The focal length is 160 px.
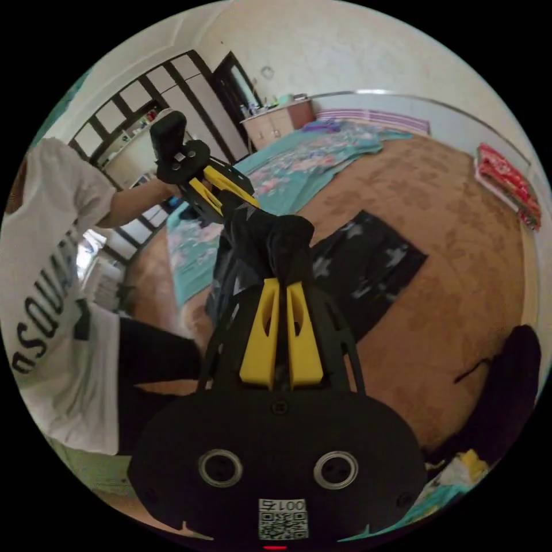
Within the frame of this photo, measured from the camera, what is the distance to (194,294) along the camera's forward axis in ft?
1.520

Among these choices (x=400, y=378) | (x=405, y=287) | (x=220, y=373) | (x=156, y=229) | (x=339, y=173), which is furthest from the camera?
(x=156, y=229)

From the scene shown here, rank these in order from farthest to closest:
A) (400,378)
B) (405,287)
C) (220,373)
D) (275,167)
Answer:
1. (275,167)
2. (405,287)
3. (400,378)
4. (220,373)

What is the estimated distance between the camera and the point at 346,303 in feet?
0.995

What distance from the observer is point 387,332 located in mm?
248

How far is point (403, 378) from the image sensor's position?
0.650 feet

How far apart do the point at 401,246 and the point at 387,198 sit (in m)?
0.200

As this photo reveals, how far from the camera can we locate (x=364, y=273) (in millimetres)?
319

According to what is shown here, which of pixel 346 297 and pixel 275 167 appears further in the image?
pixel 275 167

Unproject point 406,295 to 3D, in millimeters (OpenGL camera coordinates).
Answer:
(259, -29, -261)

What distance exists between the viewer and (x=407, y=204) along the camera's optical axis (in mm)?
353

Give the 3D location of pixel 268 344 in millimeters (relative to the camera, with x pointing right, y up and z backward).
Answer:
(-4, -30, -72)

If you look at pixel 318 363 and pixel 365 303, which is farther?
pixel 365 303

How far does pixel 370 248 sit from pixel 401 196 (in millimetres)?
254

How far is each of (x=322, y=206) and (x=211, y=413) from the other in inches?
21.19

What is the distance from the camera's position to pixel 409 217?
0.335m

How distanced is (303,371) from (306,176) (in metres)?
0.689

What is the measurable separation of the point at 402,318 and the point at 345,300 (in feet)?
0.401

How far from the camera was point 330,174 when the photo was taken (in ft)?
1.741

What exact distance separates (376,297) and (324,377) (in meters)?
0.287

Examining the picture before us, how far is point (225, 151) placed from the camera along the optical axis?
2205mm

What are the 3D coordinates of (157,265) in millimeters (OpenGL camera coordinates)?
(-1675, 222, -1879)

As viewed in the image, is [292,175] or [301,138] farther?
[301,138]
